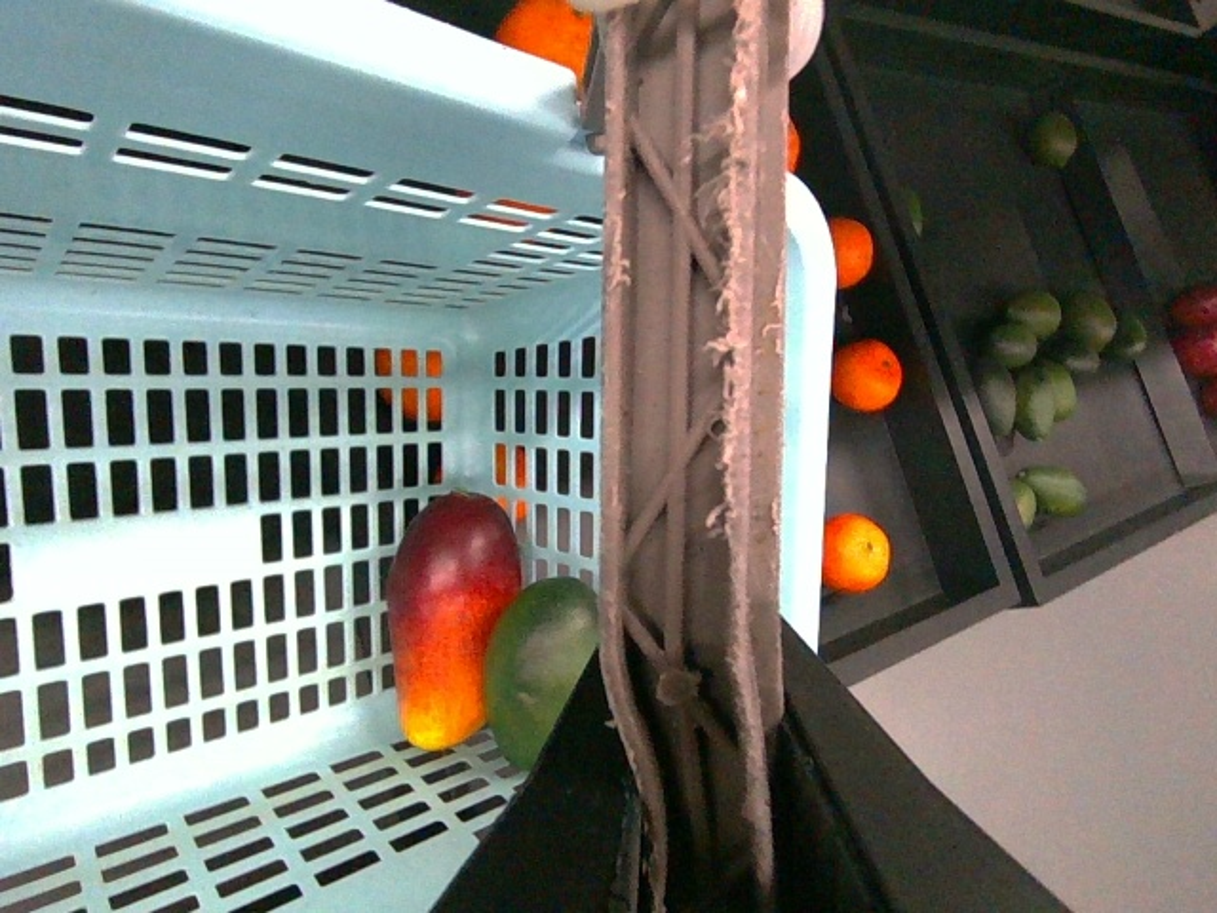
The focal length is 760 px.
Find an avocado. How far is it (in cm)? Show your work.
Location: (1058, 489)
Edge pixels: (1040, 467), (1073, 514)
Span in pixels = √((1073 - 1040)² + (514 - 467)²) = 57 px
True span ≈ 6.5 cm
Depth = focal length × true span / span in pixels = 760 × 6.5 / 57 = 86.7 cm
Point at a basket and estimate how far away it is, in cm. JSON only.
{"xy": [293, 233], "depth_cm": 21.9}
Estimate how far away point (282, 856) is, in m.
0.28
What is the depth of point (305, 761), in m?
0.34
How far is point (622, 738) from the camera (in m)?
0.07
